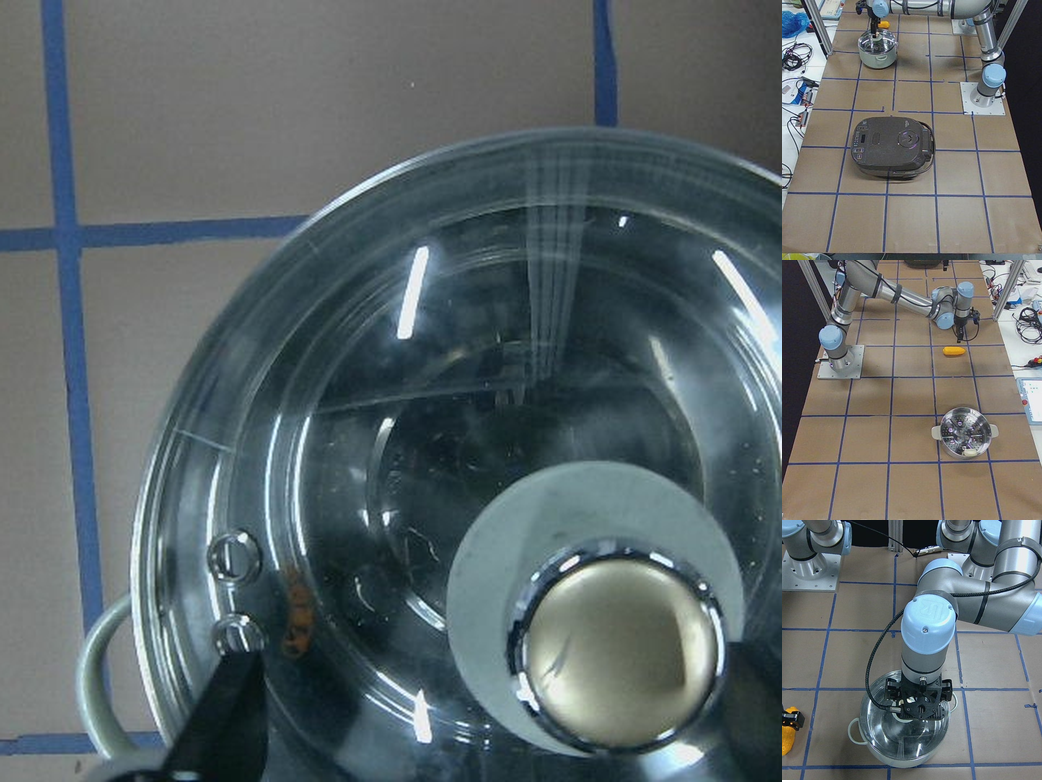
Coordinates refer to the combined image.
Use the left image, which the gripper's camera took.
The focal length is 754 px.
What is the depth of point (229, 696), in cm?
12.6
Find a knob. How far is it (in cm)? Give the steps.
Position in the image: (616, 652)
Endpoints: (545, 595), (699, 712)
Span in the image = √((699 - 545)² + (712 - 595)²) = 193 px
Physical span ≈ 3.7 cm
Distance = focal length · physical span / span in the image = 754 · 3.7 / 193 = 14.5 cm
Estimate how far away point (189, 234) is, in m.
0.338
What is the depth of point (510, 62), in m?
0.330
